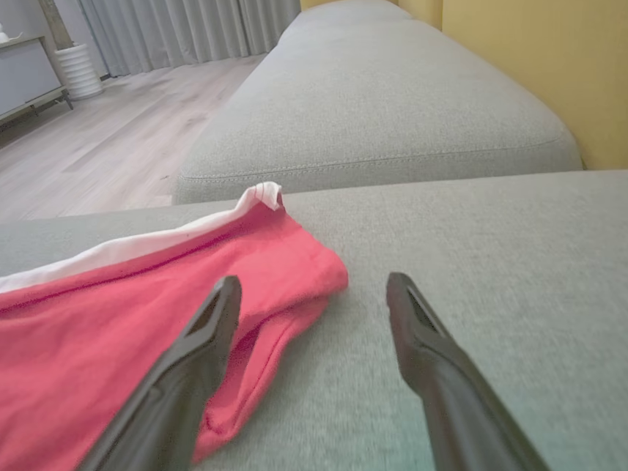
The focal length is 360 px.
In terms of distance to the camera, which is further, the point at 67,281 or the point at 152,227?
the point at 152,227

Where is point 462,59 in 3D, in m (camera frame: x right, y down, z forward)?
(0.277, -0.329, 0.693)

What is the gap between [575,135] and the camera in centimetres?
48.4

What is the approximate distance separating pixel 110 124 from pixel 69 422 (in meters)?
2.358

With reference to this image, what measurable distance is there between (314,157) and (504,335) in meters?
0.349

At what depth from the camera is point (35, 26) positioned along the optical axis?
103.53 inches

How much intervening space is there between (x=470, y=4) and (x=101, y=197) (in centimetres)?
129.3

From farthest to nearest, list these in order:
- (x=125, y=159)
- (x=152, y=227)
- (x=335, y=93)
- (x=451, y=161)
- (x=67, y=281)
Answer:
1. (x=125, y=159)
2. (x=335, y=93)
3. (x=451, y=161)
4. (x=152, y=227)
5. (x=67, y=281)

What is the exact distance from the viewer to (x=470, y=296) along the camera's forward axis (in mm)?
185

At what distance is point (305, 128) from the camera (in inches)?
19.98

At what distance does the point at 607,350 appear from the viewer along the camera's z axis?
0.151m

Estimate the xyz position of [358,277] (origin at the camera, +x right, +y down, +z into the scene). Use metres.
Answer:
(0.026, 0.024, 0.207)

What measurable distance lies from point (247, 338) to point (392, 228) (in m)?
0.131

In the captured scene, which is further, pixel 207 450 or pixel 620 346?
pixel 620 346

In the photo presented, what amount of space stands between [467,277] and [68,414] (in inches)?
7.86

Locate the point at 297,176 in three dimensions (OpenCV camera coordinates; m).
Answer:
(-0.021, -0.075, 0.468)

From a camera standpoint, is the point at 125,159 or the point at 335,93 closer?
the point at 335,93

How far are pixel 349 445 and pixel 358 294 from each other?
0.263ft

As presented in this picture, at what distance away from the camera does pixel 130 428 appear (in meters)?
0.060

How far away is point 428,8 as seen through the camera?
134.1 centimetres

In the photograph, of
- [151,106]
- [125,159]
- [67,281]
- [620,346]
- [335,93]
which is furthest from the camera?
[151,106]

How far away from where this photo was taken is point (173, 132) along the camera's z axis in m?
1.786

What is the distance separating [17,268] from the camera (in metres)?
0.270
